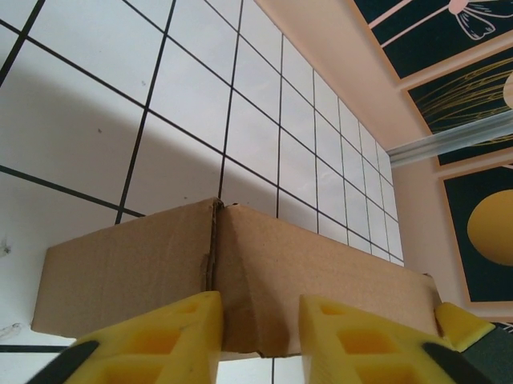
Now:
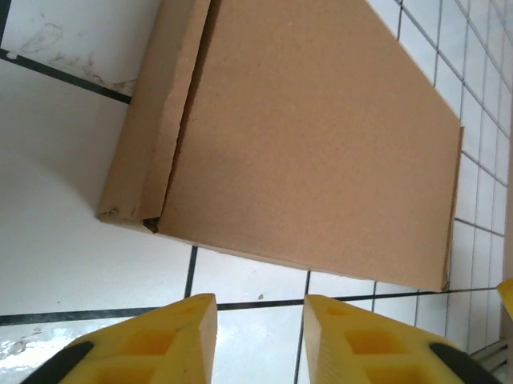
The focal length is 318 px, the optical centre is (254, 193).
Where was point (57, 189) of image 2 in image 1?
out of view
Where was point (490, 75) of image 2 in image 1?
[373, 214]
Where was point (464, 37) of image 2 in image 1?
[342, 192]
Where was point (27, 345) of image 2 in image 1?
out of view
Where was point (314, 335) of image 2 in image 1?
on the gripper
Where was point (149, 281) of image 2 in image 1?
out of view
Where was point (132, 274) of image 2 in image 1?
out of view
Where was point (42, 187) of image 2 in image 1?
out of view
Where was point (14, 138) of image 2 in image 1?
out of view
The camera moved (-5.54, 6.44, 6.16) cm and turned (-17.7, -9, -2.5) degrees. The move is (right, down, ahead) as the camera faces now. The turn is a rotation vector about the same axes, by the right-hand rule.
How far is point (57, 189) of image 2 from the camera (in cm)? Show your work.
Same point in image 1: out of view, so can't triangulate
Depth: about 12.9 cm
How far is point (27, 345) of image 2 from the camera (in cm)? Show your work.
Same point in image 1: out of view, so can't triangulate
Depth: about 12.3 cm
